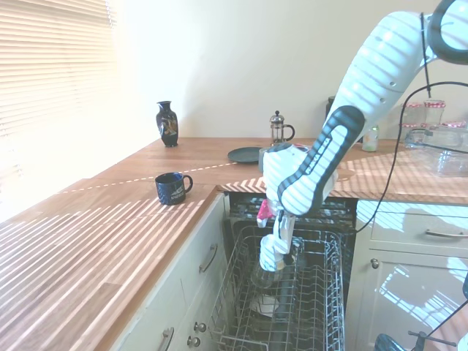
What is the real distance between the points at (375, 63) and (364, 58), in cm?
2.3
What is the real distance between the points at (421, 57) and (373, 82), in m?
0.080
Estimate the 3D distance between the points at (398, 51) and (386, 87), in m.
0.058
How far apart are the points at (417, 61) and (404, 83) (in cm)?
3.9
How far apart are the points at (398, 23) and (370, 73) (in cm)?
8.4
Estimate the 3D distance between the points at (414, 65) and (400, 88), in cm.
4.0
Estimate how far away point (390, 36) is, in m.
0.477
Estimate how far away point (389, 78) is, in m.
0.497
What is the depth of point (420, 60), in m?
0.484
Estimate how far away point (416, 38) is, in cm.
46.8
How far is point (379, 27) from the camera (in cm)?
49.6
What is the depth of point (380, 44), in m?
0.488
